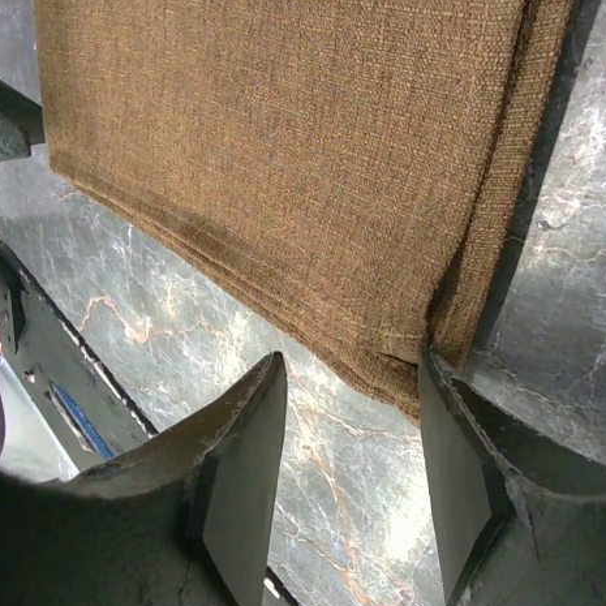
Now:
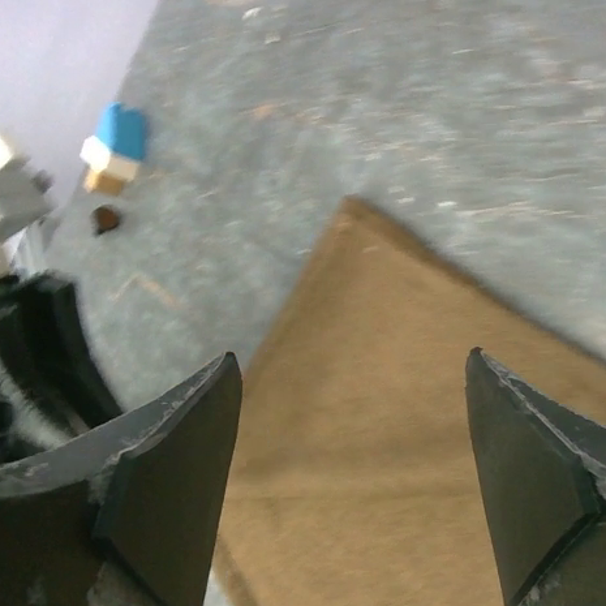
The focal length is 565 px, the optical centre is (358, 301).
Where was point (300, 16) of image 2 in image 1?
out of view
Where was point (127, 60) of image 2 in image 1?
out of view
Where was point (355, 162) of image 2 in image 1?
out of view
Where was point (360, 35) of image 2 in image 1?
out of view
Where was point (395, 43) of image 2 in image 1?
out of view
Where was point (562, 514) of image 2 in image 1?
on the gripper
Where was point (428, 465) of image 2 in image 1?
out of view
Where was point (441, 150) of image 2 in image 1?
out of view
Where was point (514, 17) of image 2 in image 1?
out of view
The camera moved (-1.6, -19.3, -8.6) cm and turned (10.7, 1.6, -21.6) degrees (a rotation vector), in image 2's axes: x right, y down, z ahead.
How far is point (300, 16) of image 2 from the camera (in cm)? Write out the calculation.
Match in image 1: out of view, so can't triangulate
Estimated depth ≈ 39.7 cm
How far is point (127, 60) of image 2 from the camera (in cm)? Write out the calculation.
Match in image 1: out of view, so can't triangulate
Estimated depth ≈ 64.8 cm
